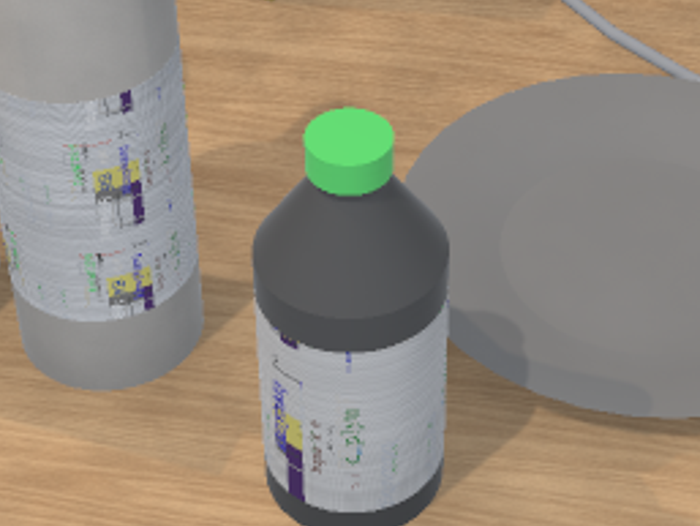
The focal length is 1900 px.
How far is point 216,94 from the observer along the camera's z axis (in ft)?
3.017

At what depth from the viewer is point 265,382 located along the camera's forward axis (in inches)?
27.41

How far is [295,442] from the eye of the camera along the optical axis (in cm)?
69.9

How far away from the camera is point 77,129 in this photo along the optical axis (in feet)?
2.253

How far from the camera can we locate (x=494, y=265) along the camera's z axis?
2.701 ft

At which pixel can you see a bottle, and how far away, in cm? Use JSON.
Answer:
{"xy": [352, 336], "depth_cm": 65.1}

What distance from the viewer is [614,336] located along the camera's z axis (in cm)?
79.4

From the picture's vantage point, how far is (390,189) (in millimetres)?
645

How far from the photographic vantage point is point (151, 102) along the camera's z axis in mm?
695

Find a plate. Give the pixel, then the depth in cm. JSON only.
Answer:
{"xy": [655, 246], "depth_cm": 83.2}
